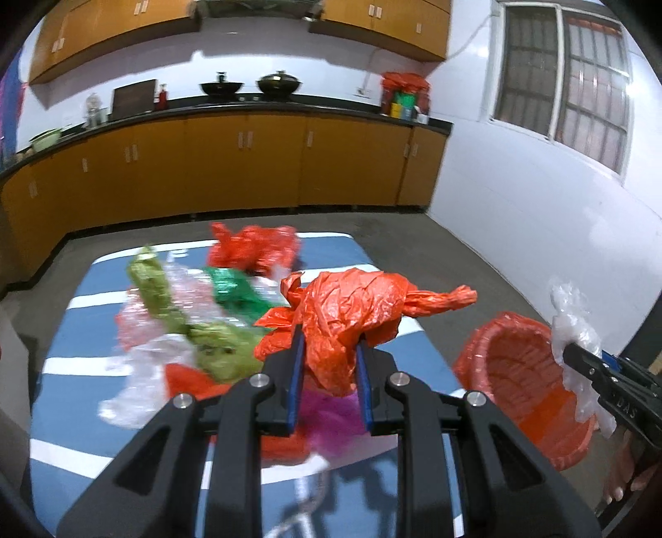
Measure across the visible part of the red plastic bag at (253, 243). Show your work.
Physical size ≈ 7.3 cm
Edge pixels: (252, 272), (255, 225)
Size in pixels = sqrt((255 - 252)^2 + (272 - 225)^2) = 47 px
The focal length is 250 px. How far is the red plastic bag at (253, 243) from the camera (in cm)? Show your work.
Distance = focal length * physical size / size in pixels = 250 * 7.3 / 47 = 38.8 cm
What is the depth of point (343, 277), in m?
0.12
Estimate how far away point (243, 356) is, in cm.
21.1
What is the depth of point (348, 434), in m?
0.19
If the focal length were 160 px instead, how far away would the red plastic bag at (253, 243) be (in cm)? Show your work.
Distance = focal length * physical size / size in pixels = 160 * 7.3 / 47 = 24.9 cm
